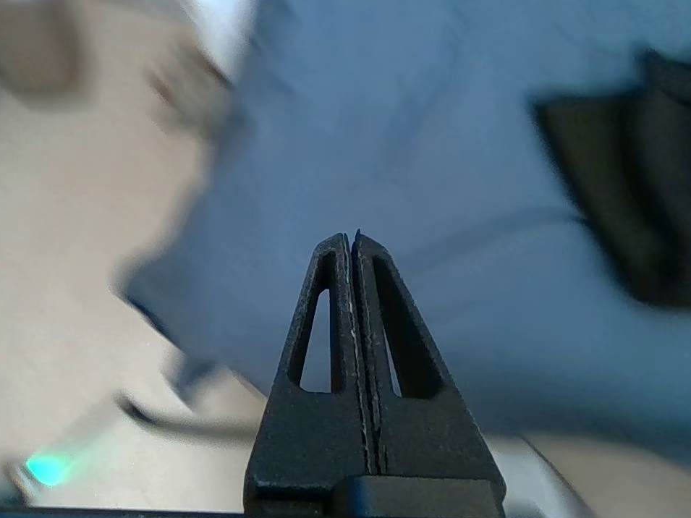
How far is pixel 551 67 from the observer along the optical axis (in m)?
0.603

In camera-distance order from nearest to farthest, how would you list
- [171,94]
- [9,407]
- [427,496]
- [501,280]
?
[427,496], [501,280], [9,407], [171,94]

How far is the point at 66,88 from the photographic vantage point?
3.446 ft

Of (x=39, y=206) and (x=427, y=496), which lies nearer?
(x=427, y=496)

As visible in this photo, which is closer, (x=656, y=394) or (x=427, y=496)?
(x=427, y=496)

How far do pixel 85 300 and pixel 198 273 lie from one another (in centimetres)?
59.5

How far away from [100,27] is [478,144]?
1.111 m

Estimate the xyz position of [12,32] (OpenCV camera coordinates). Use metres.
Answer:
(-0.685, -0.466, 0.917)

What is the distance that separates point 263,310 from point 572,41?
0.532m

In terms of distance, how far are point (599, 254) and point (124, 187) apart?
0.928 m

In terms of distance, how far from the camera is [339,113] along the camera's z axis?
49.8 centimetres

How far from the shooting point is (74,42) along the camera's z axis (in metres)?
0.985

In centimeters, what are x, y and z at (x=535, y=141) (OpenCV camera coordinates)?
(21.1, -13.1, 54.5)

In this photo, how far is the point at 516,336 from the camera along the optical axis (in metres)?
0.453

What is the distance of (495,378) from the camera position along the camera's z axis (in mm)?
451

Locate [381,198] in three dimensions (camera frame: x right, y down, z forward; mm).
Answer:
(35, -60, 470)

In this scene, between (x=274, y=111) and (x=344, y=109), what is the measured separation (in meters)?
0.076

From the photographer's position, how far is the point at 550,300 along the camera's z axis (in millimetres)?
467

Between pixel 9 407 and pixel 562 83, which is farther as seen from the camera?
pixel 9 407

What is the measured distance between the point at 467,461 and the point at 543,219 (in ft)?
1.545

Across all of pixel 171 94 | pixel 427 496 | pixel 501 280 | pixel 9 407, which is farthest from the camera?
pixel 171 94

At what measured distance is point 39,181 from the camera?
0.974 metres

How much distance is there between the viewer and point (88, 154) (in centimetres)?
102.5
